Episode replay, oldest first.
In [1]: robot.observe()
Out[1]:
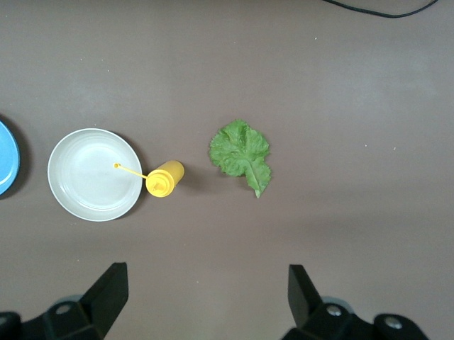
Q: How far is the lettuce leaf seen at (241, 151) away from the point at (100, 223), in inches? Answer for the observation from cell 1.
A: about 13.8 in
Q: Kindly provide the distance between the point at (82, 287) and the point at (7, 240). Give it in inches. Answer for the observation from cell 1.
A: about 7.7 in
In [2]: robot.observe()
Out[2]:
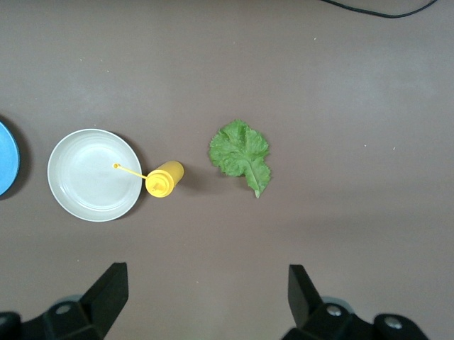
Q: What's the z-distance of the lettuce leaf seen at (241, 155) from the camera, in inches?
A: about 22.6 in
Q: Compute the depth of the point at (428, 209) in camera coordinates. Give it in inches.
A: about 24.1 in
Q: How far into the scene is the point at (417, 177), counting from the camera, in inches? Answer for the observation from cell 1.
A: about 23.6 in
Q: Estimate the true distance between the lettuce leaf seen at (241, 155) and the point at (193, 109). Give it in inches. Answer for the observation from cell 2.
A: about 5.4 in
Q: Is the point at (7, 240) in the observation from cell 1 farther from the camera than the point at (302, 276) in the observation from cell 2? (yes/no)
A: yes
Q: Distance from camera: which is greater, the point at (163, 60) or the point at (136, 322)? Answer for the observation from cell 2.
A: the point at (136, 322)
